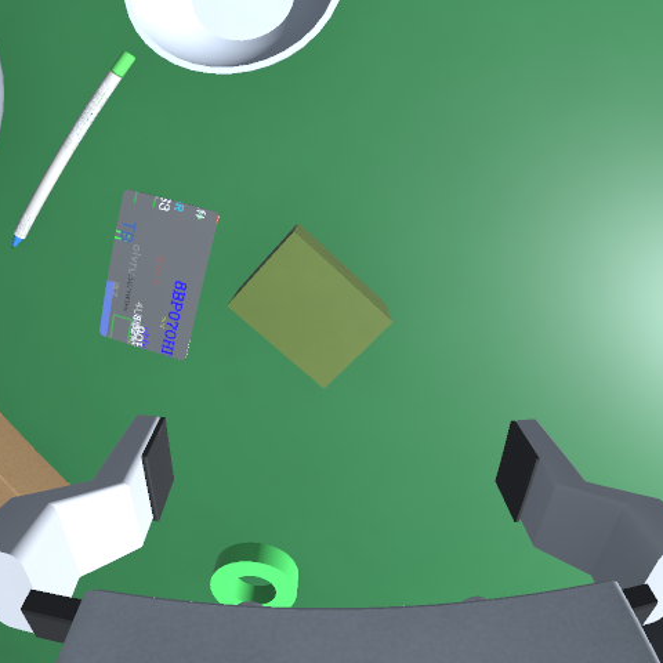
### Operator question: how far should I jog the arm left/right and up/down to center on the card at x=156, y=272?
Left by 9.0 cm; up by 0.9 cm.

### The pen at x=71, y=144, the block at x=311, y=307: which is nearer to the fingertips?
The block.

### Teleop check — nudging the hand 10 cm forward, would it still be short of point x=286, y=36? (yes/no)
Yes.

